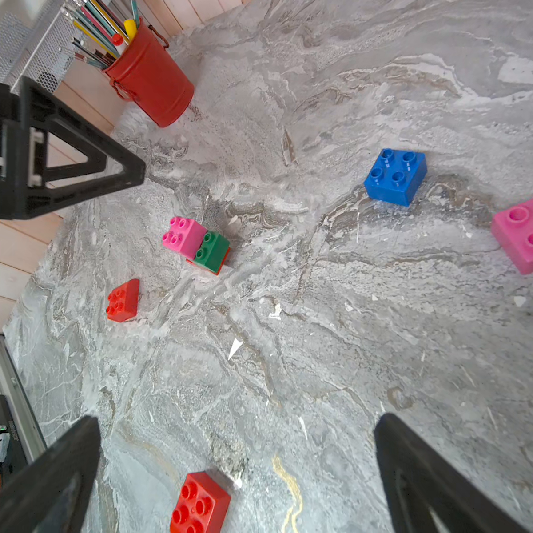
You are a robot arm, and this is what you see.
Jaw opening for the smaller-looking pink brick at 184,237?
Answer:
It measures about 0.035 m.
Can you tell me which is farther away, the blue lego brick at 397,173 or the smaller-looking pink brick at 184,237?
Answer:
I'd go with the smaller-looking pink brick.
Could you work out the distance between the smaller-looking pink brick at 184,237 and the blue lego brick at 397,173?
Answer:
Roughly 0.185 m.
